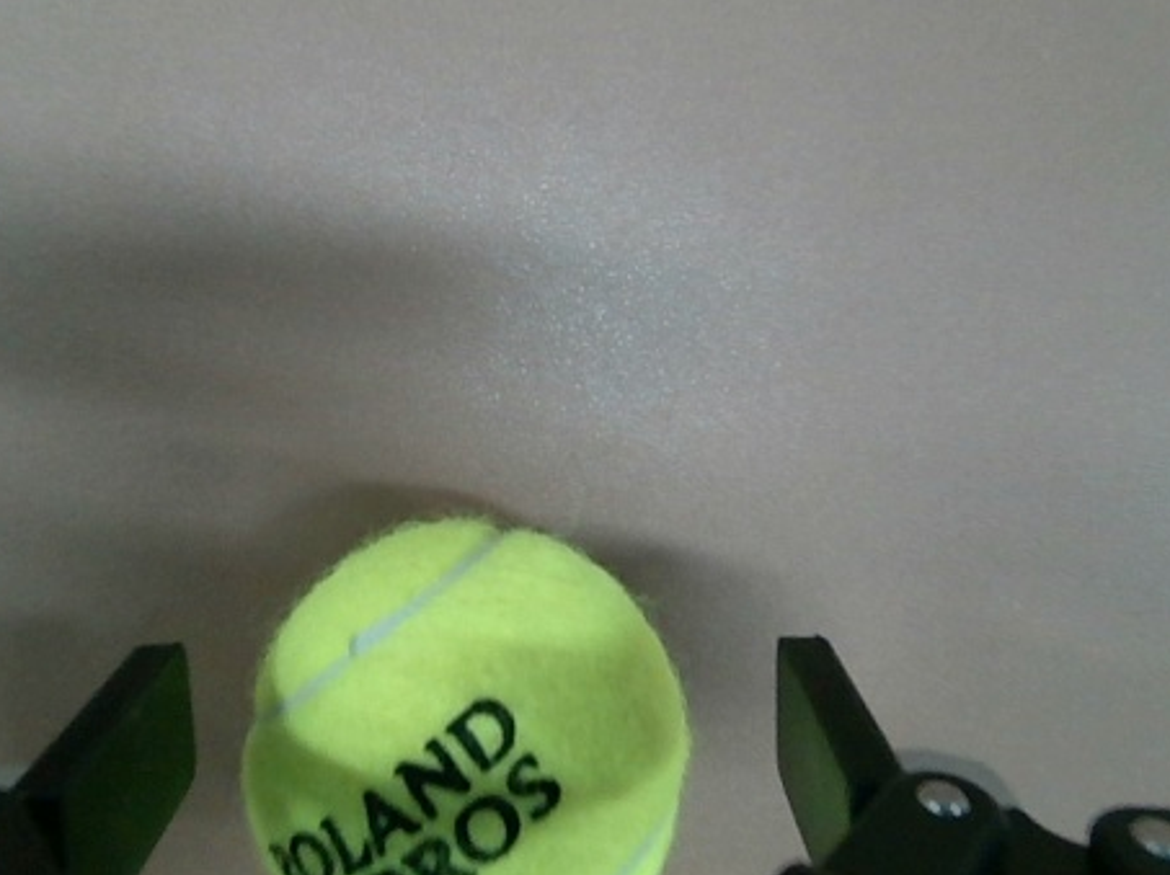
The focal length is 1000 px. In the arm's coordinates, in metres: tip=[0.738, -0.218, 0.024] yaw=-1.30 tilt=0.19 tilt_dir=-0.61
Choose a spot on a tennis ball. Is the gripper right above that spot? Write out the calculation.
Tennis ball: pixel (468, 747)
Spot straight below the gripper: (484, 674)
Gap right in the image ≈ -0.005 m
Gap up in the image ≈ 0.004 m
Image right, in the arm's axes = (cos(yaw), sin(yaw)) = (cos(-1.30), sin(-1.30)) = (0.267, -0.964)
Image up, in the arm's axes = (-sin(yaw), cos(yaw)) = (0.964, 0.267)
Move = gap right · image right + gap up · image up = -0.005 · (0.267, -0.964) + 0.004 · (0.964, 0.267) = (0.003, 0.006) m
New position = tip + move = (0.738, -0.218) + (0.003, 0.006) = (0.741, -0.212) m
Distance to move = √(0.003² + 0.006²) = 0.007 m
Lined up (within 0.02 m)? 0.007 < 0.02, so yes
